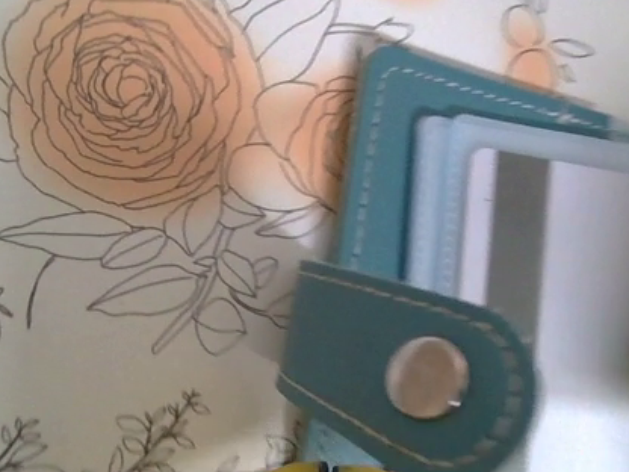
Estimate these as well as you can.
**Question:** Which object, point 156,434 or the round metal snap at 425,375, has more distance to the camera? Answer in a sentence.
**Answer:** I'd go with point 156,434.

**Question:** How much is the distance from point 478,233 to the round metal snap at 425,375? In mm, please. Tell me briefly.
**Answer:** Around 58mm.

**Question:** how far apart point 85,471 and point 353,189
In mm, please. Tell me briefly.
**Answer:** roughly 66mm

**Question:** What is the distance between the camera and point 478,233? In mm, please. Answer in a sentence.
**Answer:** The camera is 114mm from point 478,233.

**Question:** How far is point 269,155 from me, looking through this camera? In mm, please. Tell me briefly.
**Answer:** Maybe 106mm.

